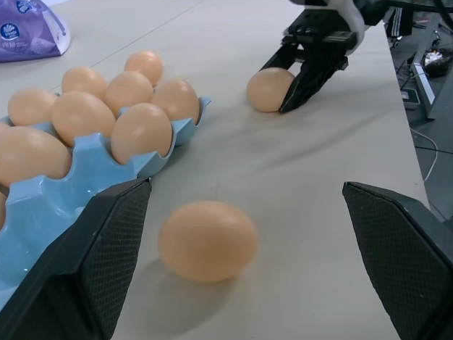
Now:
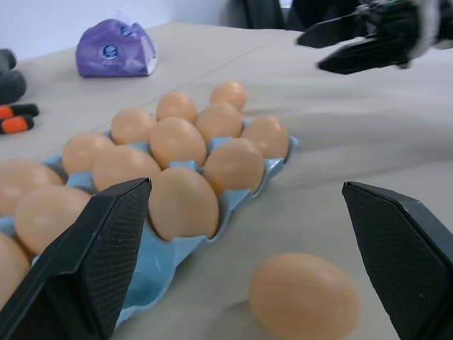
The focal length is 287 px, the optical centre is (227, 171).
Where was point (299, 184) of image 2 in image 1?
[215, 142]
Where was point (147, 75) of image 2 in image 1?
[59, 54]
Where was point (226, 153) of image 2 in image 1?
[129, 120]
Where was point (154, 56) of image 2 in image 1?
[64, 33]
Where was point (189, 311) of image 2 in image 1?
hidden
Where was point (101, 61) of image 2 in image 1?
[1, 43]
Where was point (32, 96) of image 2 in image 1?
out of view
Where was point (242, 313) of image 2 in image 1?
[157, 265]
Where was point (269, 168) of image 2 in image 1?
[177, 129]
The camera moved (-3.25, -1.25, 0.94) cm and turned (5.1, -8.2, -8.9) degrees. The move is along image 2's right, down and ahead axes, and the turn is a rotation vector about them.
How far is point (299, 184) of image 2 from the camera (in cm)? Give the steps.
In image 1: (215, 142)
Lens distortion: small
Corrected for the turn = (215, 142) rotated by (-5.1, 8.2, 8.9) degrees = (259, 169)
Parallax in x = 259 - 299 = -40 px
Pixels from centre = 259 - 227 = 32 px
Depth = (focal length * move right - pixels from centre * move ahead) / parallax = (287 * (-3.25) - 32 * 0.94) / (-40) = (-932.75 - 30.08) / (-40) = -962.83 / (-40) = 24.1 cm
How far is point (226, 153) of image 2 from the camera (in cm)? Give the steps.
In image 1: (129, 120)
Lens distortion: small
Corrected for the turn = (129, 120) rotated by (-5.1, 8.2, 8.9) degrees = (180, 137)
Parallax in x = 180 - 226 = -46 px
Pixels from centre = 180 - 227 = -47 px
Depth = (focal length * move right - pixels from centre * move ahead) / parallax = (287 * (-3.25) - (-47) * 0.94) / (-46) = (-932.75 - (-44.18)) / (-46) = -888.57 / (-46) = 19.3 cm
